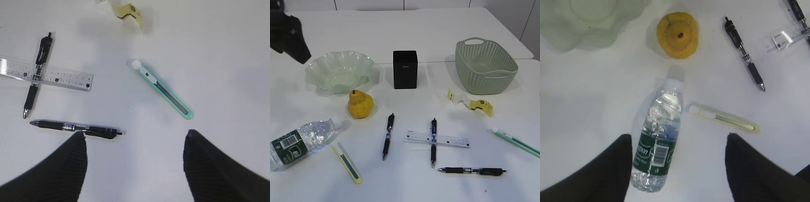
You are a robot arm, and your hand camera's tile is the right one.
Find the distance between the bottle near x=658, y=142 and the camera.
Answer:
12.6 in
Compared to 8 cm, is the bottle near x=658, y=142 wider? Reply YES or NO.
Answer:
NO
